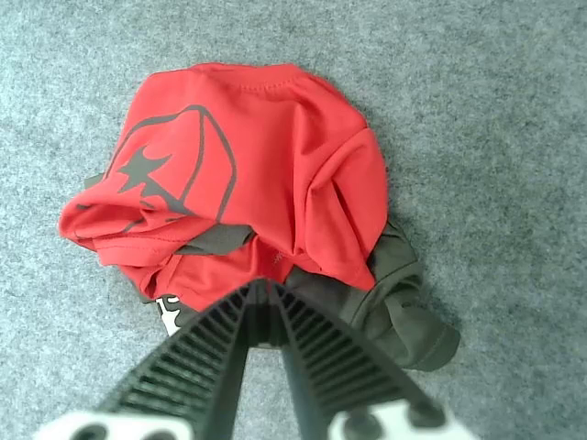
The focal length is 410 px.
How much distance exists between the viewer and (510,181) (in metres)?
0.278

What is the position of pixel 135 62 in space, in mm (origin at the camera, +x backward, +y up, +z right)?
(-310, 118, -117)

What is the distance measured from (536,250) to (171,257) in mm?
234

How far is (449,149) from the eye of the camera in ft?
0.930

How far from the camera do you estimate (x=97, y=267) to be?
305 mm

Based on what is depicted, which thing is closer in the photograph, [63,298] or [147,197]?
[147,197]

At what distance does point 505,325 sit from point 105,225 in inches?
10.17

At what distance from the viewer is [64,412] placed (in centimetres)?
30.1

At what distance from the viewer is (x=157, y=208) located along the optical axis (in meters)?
0.212

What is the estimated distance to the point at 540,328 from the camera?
0.892 feet

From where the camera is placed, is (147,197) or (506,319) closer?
(147,197)

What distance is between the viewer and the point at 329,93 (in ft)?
0.863

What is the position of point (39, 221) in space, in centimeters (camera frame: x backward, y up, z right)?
(-31.1, -0.1, -18.9)

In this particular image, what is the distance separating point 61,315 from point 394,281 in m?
0.240

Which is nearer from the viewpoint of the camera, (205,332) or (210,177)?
(205,332)

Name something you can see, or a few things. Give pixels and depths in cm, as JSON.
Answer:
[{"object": "red printed shirt", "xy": [248, 174], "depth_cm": 22.0}, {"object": "dark olive shirt", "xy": [409, 307], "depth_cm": 25.5}]

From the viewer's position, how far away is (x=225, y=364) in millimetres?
91

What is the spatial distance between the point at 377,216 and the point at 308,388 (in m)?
0.175
